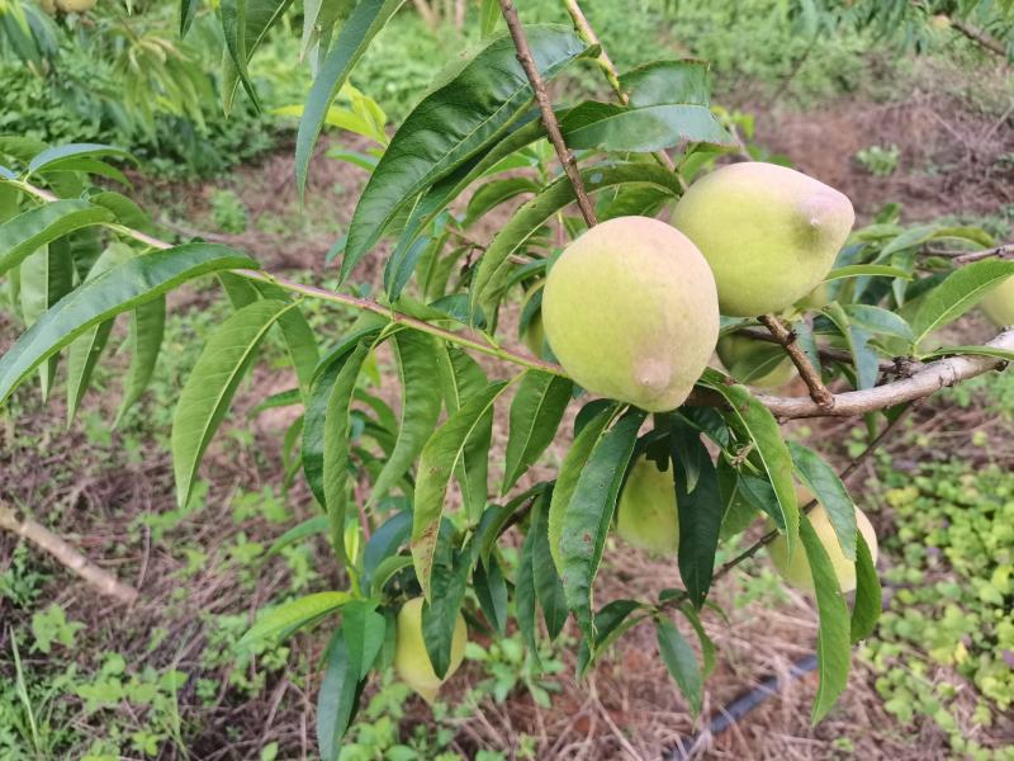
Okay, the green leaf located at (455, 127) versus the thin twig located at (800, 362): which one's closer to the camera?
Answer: Closer: the green leaf
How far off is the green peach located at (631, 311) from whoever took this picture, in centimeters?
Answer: Close to 30.0 centimeters.
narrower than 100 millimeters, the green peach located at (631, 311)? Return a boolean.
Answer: True
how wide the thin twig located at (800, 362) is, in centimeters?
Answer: Best guess: 0.6 centimeters.
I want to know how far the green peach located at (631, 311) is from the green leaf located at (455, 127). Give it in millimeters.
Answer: Around 89 millimeters, point to point.
